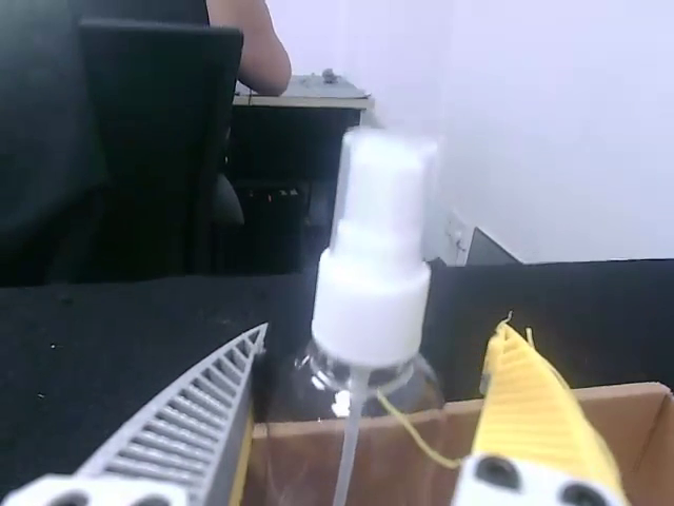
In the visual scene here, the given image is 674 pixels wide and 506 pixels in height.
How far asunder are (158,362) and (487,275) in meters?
0.24

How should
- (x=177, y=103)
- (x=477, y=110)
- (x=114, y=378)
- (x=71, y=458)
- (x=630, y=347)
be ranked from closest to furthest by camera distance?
(x=71, y=458) < (x=114, y=378) < (x=630, y=347) < (x=177, y=103) < (x=477, y=110)

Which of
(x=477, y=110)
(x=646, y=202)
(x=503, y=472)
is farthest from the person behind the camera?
(x=477, y=110)

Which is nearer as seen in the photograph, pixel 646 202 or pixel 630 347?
pixel 630 347

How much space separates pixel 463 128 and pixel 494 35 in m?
0.27

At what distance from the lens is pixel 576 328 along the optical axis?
311mm

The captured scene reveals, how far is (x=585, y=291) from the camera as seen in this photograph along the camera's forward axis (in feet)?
1.15

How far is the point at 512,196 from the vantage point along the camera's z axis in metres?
1.20

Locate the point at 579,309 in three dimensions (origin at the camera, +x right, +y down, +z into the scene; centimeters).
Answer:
(17.4, 4.3, 33.0)

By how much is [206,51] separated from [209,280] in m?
0.34

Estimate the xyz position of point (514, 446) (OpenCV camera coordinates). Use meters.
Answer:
(0.033, 0.035, 0.084)

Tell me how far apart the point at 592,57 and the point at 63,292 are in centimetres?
97.9

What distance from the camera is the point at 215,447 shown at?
3.34 inches

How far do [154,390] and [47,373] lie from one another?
0.06 meters

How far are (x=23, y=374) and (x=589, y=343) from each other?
31.7 centimetres

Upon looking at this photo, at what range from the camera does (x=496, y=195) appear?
1.27 metres

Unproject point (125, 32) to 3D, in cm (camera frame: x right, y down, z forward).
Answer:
(-20.3, -21.9, 49.1)

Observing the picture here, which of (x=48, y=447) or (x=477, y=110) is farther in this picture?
(x=477, y=110)

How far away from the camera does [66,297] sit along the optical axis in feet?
0.98

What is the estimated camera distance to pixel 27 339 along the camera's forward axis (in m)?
0.26

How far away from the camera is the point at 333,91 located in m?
1.53

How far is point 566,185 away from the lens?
3.308ft
